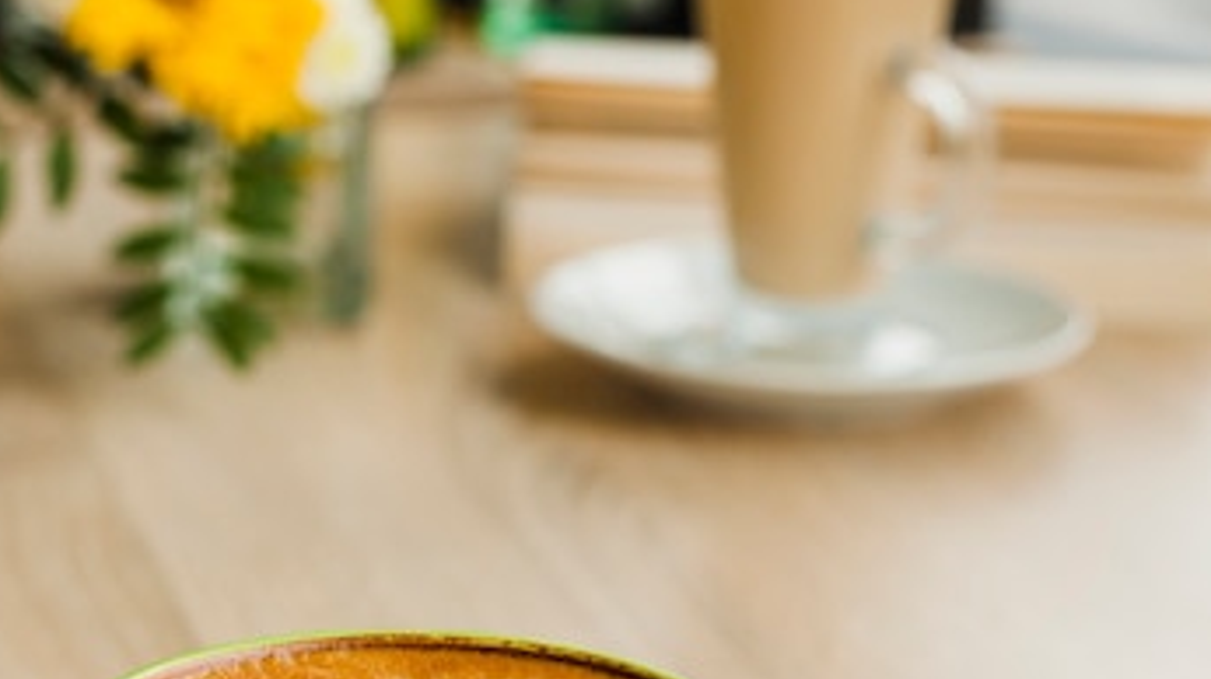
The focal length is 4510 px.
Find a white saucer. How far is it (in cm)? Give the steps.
Pixel: (838, 379)
Opposite edges: (530, 302), (1083, 344)
Apparent size = sqrt((1083 - 530)**2 + (344 - 302)**2) = 555 px
Actual size ~ 14.3 cm
Depth = focal length * actual size / apparent size = 4510 * 14.3 / 555 = 116.2 cm
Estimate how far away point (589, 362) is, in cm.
118.1
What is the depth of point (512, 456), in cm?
109.7
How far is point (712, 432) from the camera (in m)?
1.122
